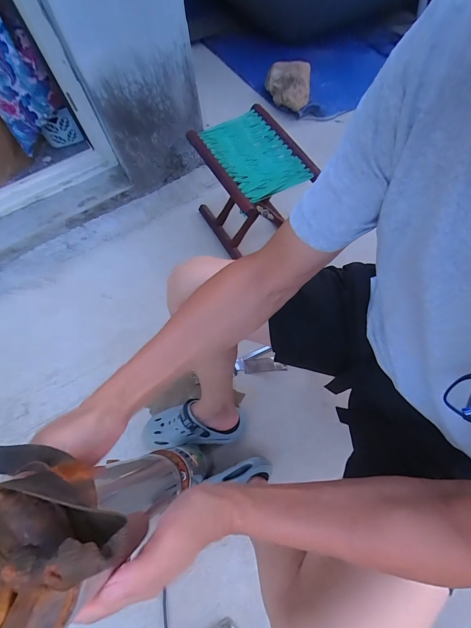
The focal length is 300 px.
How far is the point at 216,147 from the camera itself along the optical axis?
815 millimetres

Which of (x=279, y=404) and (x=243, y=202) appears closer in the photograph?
(x=243, y=202)

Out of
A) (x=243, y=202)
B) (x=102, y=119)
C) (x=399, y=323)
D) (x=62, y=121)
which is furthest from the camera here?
(x=62, y=121)

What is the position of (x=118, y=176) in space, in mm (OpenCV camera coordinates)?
(-404, -473, 1020)

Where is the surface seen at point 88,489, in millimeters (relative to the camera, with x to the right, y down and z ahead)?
(-97, 116, 196)

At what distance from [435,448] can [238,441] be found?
52.6 cm

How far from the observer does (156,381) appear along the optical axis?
12.91 inches

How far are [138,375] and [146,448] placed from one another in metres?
0.487

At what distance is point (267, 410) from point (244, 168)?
26.11 inches

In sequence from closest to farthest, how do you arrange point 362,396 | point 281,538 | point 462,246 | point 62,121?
point 462,246 → point 281,538 → point 362,396 → point 62,121

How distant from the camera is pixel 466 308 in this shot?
0.242 metres

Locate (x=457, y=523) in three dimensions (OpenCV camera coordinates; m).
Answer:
(0.190, 0.179, 0.253)

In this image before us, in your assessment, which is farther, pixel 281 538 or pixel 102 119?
pixel 102 119

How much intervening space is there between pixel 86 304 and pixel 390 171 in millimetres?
937

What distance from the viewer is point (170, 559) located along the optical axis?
0.224 metres

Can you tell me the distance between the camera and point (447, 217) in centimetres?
21.2

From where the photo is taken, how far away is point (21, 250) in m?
0.953

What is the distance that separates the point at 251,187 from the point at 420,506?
70.2 centimetres

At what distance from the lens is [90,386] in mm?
849

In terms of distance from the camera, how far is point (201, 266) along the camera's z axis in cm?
46.6

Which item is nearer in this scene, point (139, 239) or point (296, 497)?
point (296, 497)

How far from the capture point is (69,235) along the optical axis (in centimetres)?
99.1

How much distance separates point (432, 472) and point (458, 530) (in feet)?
0.456
